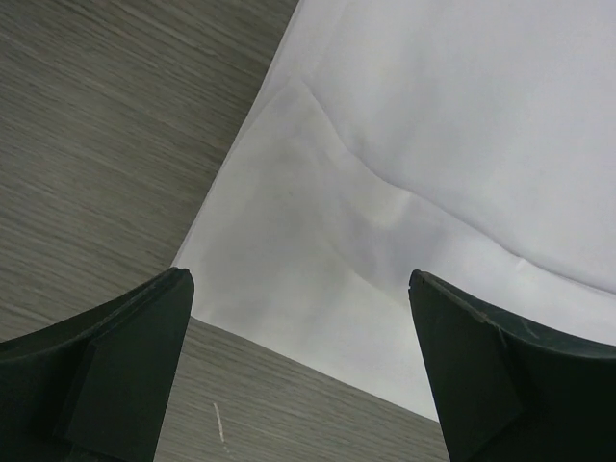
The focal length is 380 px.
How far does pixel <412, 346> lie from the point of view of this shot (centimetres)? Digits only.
20.4

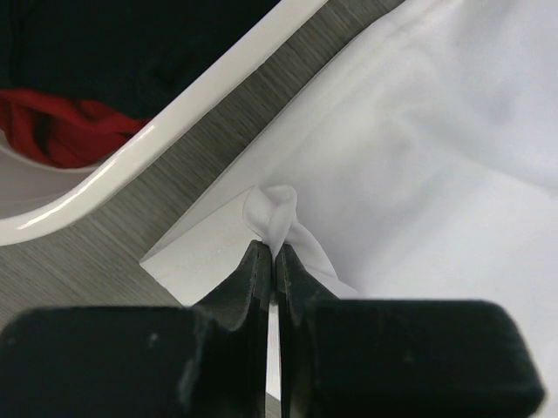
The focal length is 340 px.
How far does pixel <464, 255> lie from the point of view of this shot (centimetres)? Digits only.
21.0

